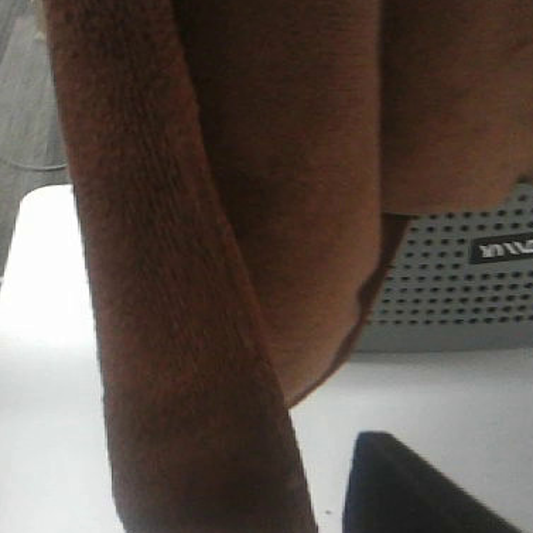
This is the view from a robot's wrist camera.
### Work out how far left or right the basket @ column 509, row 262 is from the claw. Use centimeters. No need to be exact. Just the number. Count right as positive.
22

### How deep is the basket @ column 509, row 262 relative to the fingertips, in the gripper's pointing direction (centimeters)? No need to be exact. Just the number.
33

